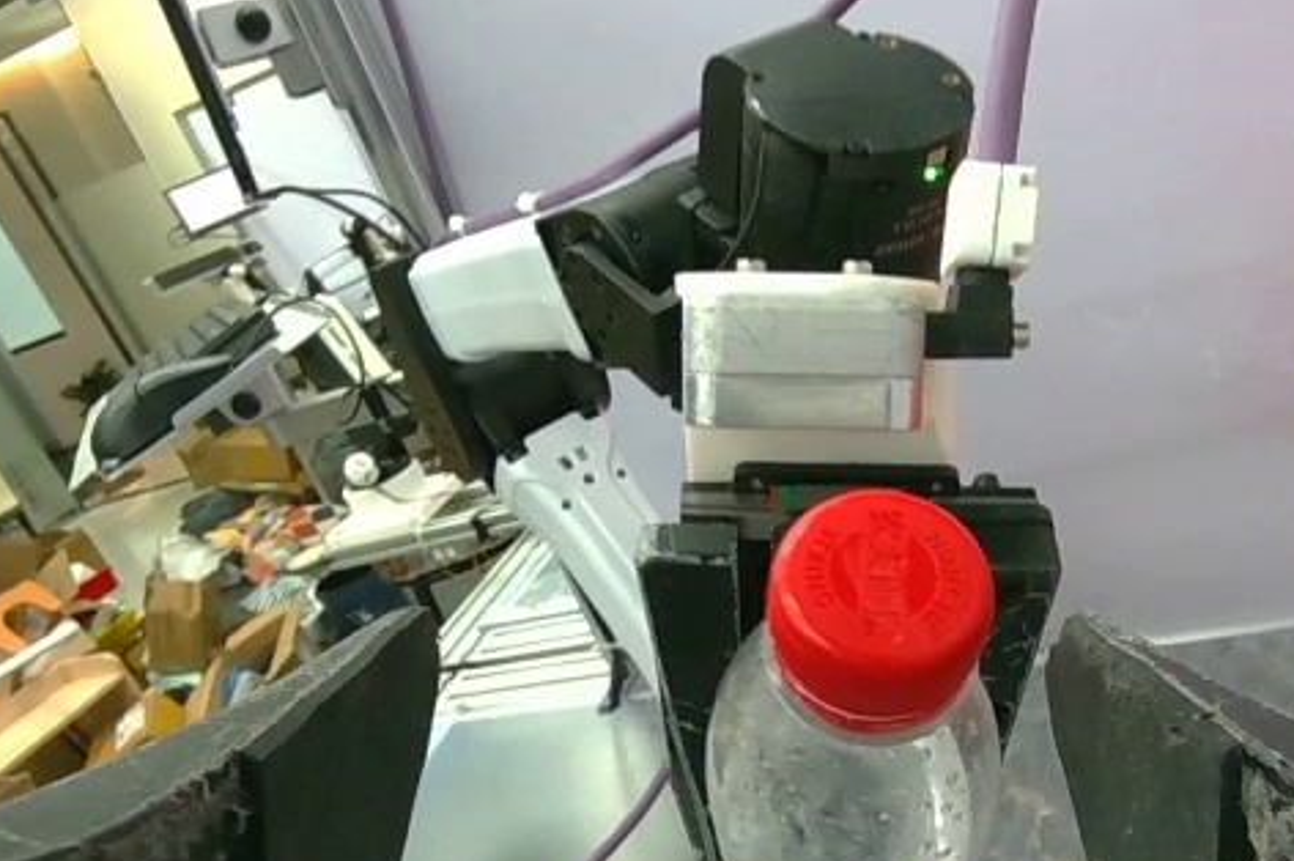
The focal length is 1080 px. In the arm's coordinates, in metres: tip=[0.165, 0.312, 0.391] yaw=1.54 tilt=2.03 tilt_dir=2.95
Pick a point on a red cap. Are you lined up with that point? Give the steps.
Red cap: pixel (878, 604)
Going straight down, the gripper lands: below the image
Error right in the image ≈ 0.019 m
Error up in the image ≈ 0.001 m
Image right, in the arm's axes = (cos(yaw), sin(yaw)) = (cos(1.54), sin(1.54)) = (0.031, 1.000)
Image up, in the arm's axes = (-sin(yaw), cos(yaw)) = (-1.000, 0.031)
Move = error right * image right + error up * image up = 0.019 * (0.031, 1.000) + 0.001 * (-1.000, 0.031) = (0.000, 0.019) m
New position = tip + move = (0.165, 0.312) + (0.000, 0.019) = (0.165, 0.331) m
Distance to move = sqrt(0.000^2 + 0.019^2) = 0.019 m
Lined up (within 0.02 m)? 0.019 < 0.02, so yes
